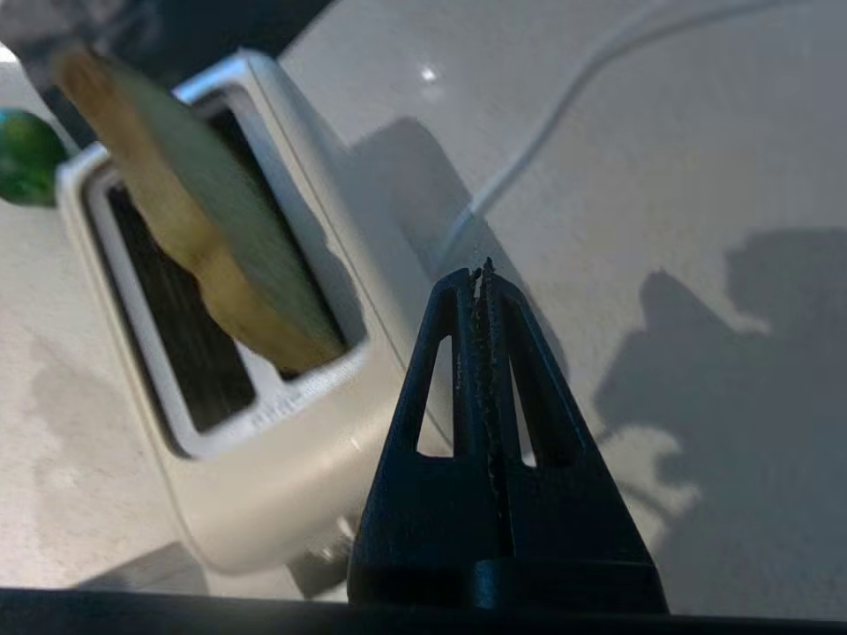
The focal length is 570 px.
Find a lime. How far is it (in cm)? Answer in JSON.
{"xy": [18, 153], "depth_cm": 43.7}
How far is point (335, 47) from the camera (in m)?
0.455
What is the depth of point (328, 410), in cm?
21.8
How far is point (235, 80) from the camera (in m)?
0.259
